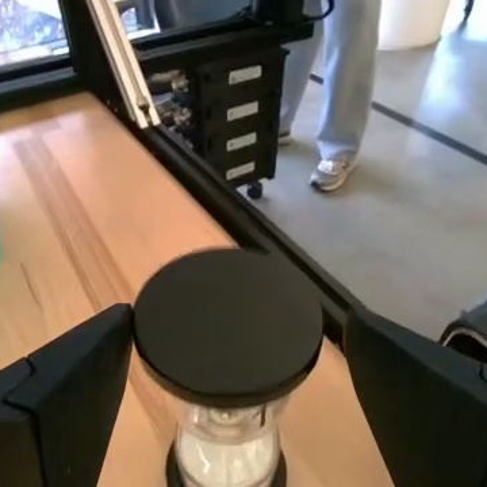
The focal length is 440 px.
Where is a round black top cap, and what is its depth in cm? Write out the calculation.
Pixel: (229, 333)
Edges: (134, 328), (322, 328)
Apparent size = 322 − 134 = 188 px
True size ≈ 4.2 cm
Depth = focal length × true size ÷ apparent size = 440 × 4.2 ÷ 188 = 9.8 cm
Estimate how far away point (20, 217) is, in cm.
30.3
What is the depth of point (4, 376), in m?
0.07
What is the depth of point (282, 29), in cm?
53.2
